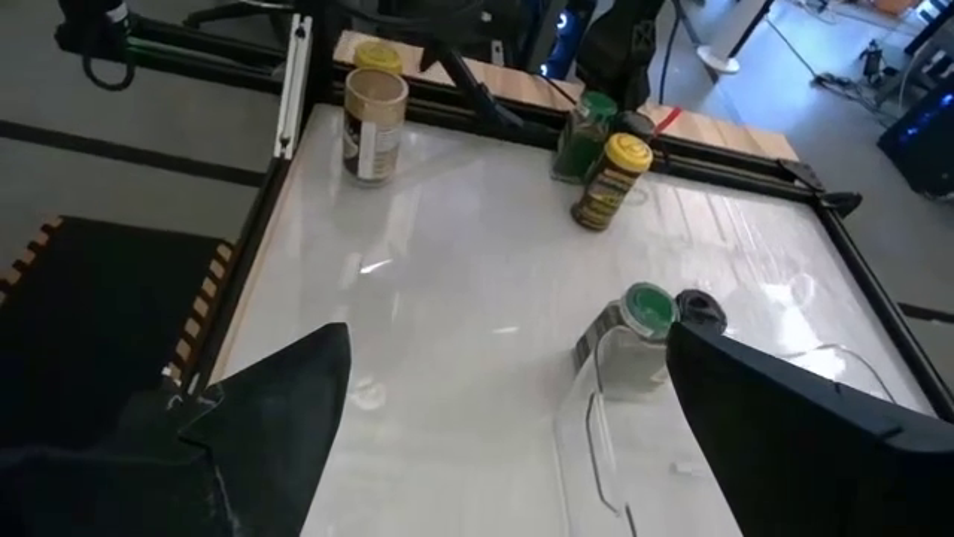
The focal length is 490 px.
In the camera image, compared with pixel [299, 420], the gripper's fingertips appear higher.
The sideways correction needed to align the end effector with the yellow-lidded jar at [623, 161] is 14.1 centimetres to the right.
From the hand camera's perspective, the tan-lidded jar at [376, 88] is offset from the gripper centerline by 5.3 centimetres up.
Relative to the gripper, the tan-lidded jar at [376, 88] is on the left.
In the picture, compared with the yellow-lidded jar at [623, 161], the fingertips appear lower.
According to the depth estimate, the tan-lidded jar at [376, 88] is 45.6 centimetres from the camera.
